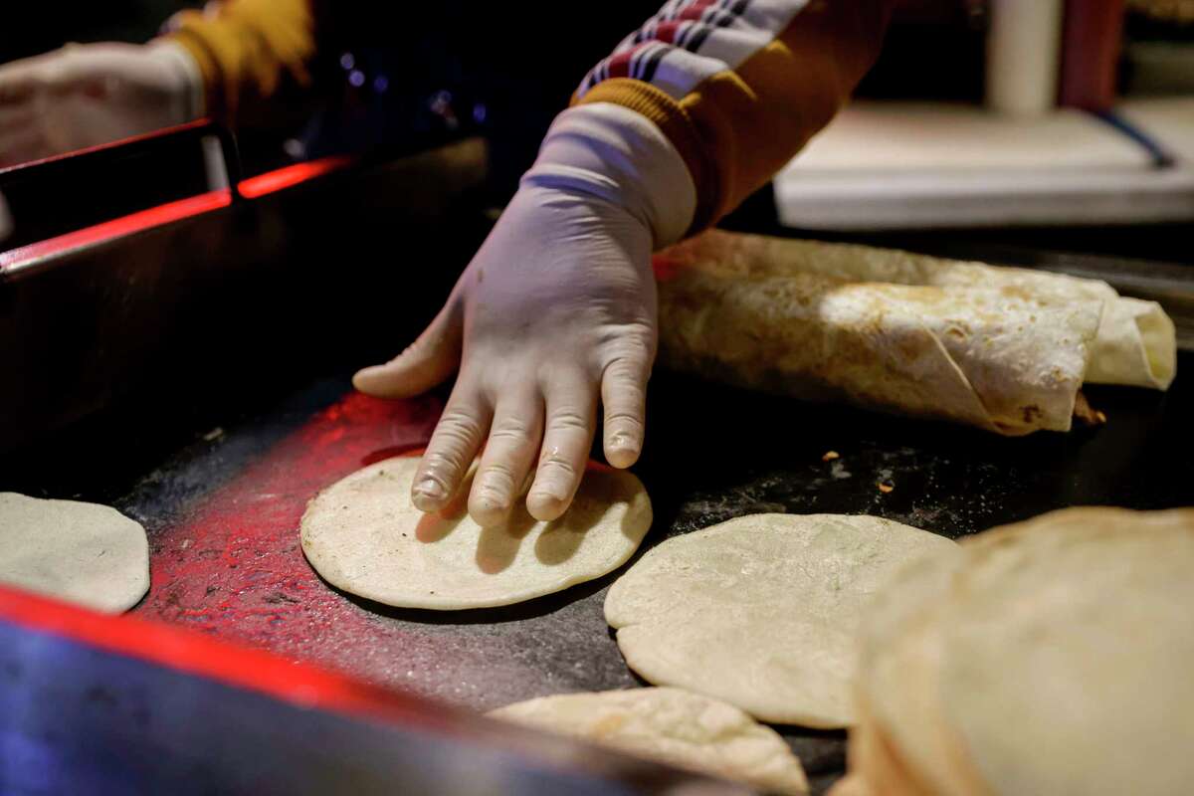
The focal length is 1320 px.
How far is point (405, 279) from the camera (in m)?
0.787
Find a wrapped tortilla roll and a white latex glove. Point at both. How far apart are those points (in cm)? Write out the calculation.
Wrapped tortilla roll: pixel (902, 330), depth ≈ 61.9 cm
White latex glove: pixel (550, 322), depth ≈ 59.7 cm
Gap in the image plane ≈ 16.4 cm
Depth gap = 61.9 - 59.7 = 2.2 cm
Total distance = √(gap in the image plane² + depth gap²) = √(16.4² + 2.2²) = 16.5 cm
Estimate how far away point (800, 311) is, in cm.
64.2
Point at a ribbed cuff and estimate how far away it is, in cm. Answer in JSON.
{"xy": [673, 132], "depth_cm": 62.7}
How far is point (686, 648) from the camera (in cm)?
49.4
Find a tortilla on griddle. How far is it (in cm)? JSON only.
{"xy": [461, 548], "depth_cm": 55.1}
